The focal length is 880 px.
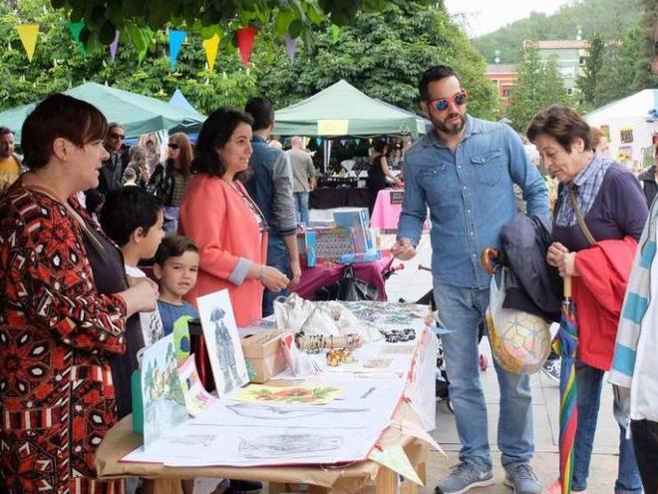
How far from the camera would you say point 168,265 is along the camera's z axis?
385cm

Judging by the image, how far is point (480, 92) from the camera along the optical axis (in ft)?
148

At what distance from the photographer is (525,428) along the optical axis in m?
4.48

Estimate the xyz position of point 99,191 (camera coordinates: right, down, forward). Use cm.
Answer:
(-238, -58, 910)

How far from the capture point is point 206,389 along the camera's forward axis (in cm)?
308

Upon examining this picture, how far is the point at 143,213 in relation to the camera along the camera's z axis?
3494mm

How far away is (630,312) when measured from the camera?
2263mm

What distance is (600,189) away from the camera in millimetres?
3794

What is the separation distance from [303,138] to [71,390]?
17.6m

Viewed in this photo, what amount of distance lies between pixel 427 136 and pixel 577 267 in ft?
3.95

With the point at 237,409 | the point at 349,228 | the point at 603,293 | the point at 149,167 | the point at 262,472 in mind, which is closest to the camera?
the point at 262,472

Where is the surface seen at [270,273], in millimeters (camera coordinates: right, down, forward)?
(-282, 130, 4265)

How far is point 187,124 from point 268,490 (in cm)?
1173

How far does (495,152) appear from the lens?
14.5 feet

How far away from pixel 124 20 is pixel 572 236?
252cm

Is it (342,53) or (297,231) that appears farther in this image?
(342,53)

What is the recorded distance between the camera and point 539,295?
3.96 metres

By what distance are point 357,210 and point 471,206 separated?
2443 mm

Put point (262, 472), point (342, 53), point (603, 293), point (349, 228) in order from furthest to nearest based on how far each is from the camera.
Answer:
point (342, 53) > point (349, 228) > point (603, 293) > point (262, 472)

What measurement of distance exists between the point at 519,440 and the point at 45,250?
9.02 feet

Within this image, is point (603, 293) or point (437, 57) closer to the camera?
point (603, 293)

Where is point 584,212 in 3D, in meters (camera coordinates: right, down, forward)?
(1.10, -0.15, 3.82)

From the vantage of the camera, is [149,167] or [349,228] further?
[149,167]
